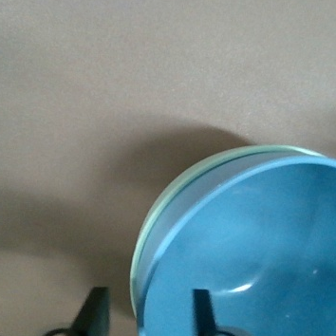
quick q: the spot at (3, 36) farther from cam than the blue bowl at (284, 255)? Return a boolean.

False

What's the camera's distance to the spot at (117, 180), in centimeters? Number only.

21.4

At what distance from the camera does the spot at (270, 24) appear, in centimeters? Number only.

21.0

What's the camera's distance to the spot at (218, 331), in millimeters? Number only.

118

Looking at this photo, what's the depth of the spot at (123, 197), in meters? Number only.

0.217

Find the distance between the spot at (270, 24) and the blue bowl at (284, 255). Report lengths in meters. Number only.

0.137

